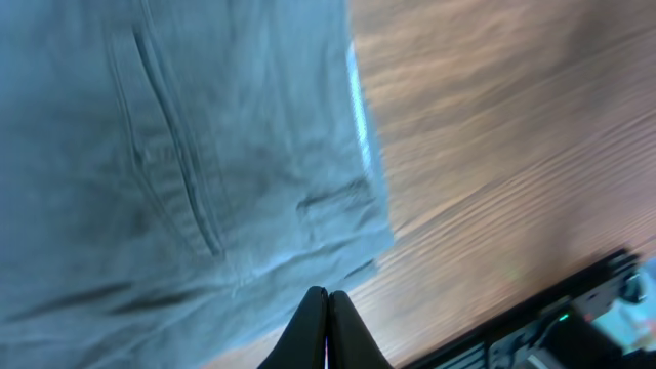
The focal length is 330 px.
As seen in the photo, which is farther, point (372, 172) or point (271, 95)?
point (372, 172)

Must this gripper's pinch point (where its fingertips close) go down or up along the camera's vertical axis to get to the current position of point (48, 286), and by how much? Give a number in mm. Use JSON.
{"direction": "down", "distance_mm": 28}

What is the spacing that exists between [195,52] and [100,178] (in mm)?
94

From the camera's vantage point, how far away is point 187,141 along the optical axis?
0.205 meters

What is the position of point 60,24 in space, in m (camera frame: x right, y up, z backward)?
(-0.138, 0.083, -0.169)

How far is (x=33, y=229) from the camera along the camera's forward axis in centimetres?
19.2

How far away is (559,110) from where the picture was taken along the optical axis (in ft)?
1.010

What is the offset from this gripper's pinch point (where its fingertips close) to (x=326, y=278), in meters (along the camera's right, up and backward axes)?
(-0.001, -0.045, -0.188)

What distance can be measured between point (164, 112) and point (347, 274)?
0.189 meters

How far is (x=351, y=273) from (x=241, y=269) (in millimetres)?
95

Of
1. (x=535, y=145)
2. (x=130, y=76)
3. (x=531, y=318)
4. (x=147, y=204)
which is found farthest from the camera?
(x=531, y=318)

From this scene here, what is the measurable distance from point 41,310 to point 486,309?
428 mm

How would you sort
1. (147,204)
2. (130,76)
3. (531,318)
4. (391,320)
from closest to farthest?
(130,76)
(147,204)
(391,320)
(531,318)

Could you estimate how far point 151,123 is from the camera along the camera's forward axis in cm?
19.7

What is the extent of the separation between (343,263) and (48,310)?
0.662 feet

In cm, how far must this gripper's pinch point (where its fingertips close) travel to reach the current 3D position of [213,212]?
15.1

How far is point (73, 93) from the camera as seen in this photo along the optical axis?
18.2 cm

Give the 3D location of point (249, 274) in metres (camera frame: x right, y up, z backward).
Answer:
(-0.061, -0.068, -0.254)

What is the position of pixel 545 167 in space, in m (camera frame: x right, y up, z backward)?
(0.219, 0.019, -0.334)

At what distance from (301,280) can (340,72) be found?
167mm

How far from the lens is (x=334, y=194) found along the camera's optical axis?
0.255 meters

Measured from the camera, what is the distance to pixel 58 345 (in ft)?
0.717

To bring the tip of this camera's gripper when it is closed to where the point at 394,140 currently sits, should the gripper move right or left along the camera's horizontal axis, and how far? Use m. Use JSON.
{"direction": "right", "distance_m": 0.052}

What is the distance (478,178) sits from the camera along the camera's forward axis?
0.309m

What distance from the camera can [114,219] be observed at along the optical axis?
0.206 m

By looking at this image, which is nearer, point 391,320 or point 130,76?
point 130,76

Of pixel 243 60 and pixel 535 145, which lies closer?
pixel 243 60
